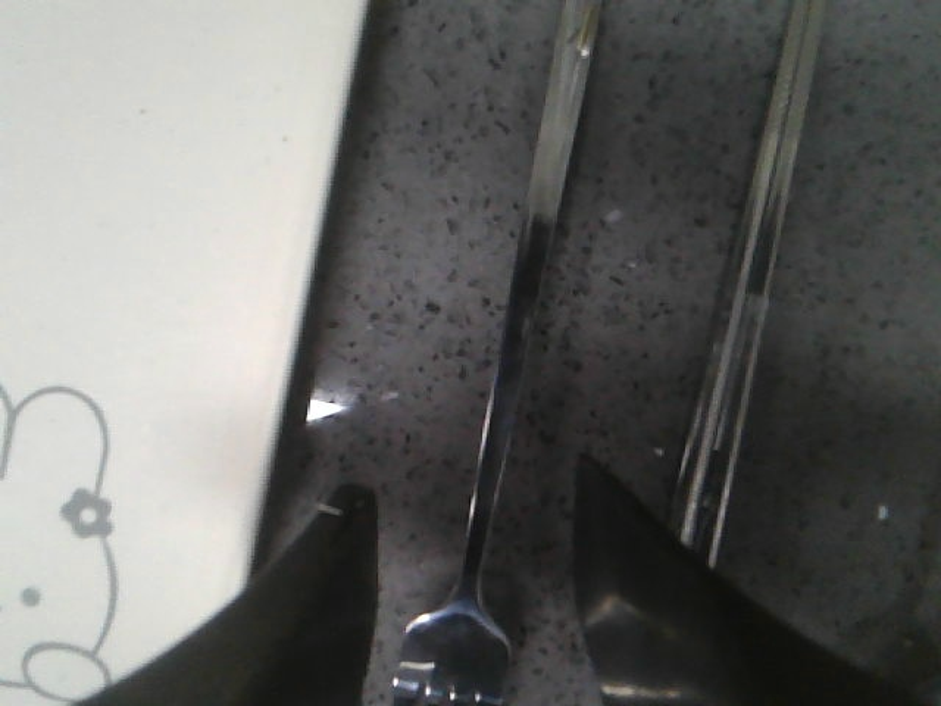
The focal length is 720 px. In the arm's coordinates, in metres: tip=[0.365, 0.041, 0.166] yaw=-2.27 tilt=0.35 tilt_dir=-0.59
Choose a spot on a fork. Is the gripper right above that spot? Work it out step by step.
Fork: pixel (456, 650)
Going straight down, the gripper lands at: (491, 470)
Offset right in the image ~ -0.009 m
Offset up in the image ~ -0.041 m
Image right, in the arm's axes = (cos(yaw), sin(yaw)) = (cos(-2.27), sin(-2.27)) = (-0.644, -0.765)
Image up, in the arm's axes = (-sin(yaw), cos(yaw)) = (0.765, -0.644)
Move = offset right * image right + offset up * image up = -0.009 * (-0.644, -0.765) + (-0.041) * (0.765, -0.644) = (-0.026, 0.033) m
Goal = tip + move = (0.365, 0.041) + (-0.026, 0.033) = (0.339, 0.074) m
Length of the move = sqrt((-0.026)**2 + 0.033**2) = 0.042 m
Lined up (within 0.02 m)? 0.042 >= 0.02, so no
